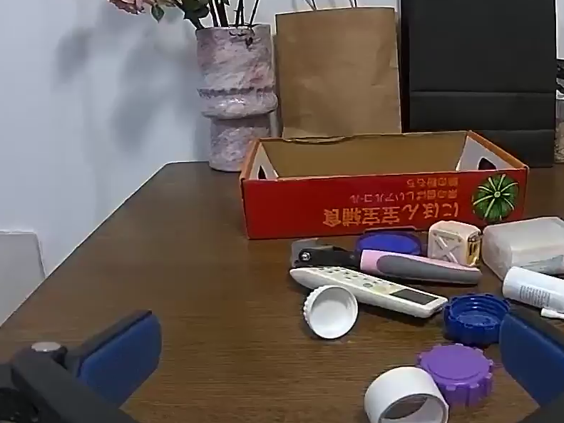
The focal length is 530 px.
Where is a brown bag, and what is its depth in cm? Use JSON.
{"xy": [339, 68], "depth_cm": 87.5}
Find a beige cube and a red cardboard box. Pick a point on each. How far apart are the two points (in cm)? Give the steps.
Beige cube: pixel (454, 242), depth ~ 49.0 cm
Red cardboard box: pixel (378, 203), depth ~ 58.8 cm
Gap in the image plane ~ 7.2 cm
Depth gap = 58.8 - 49.0 = 9.8 cm
Straight-line distance = sqrt(gap in the image plane**2 + depth gap**2) = sqrt(7.2**2 + 9.8**2) = 12.2 cm
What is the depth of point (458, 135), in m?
0.804
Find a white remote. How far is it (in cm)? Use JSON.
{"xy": [367, 289], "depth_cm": 42.2}
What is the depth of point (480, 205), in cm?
59.7
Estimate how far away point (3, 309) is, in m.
1.074
